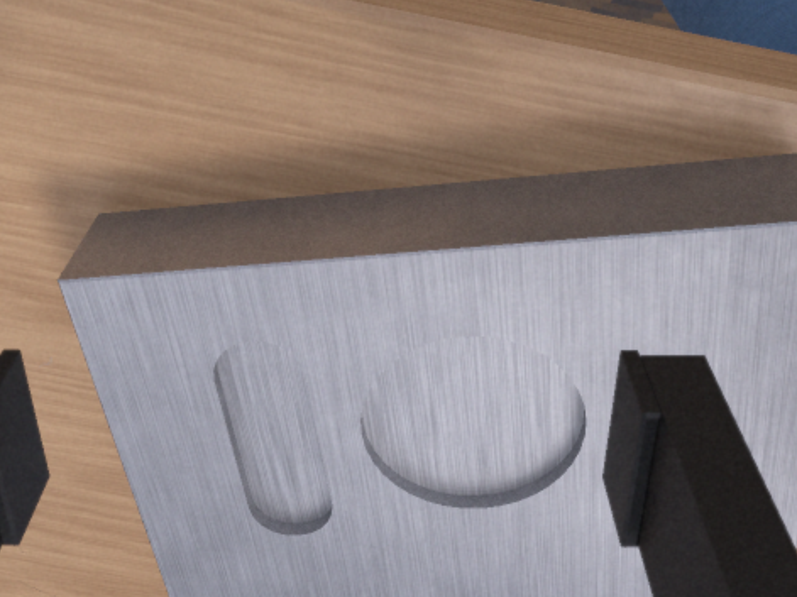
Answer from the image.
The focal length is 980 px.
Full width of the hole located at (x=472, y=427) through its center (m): 0.048 m
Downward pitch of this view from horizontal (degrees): 56 deg
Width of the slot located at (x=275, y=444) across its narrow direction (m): 0.019 m
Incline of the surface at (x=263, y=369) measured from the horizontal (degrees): 0 deg
